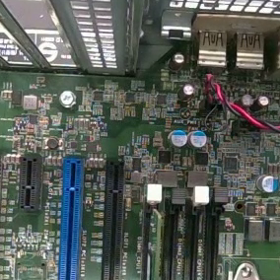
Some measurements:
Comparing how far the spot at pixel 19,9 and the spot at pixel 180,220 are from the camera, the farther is the spot at pixel 180,220.
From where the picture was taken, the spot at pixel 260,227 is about 192mm away.
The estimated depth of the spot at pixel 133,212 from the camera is 194mm.
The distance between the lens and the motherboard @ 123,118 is 197mm.
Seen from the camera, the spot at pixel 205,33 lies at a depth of 181mm.
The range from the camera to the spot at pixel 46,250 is 191mm.
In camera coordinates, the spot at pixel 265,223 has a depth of 193mm.
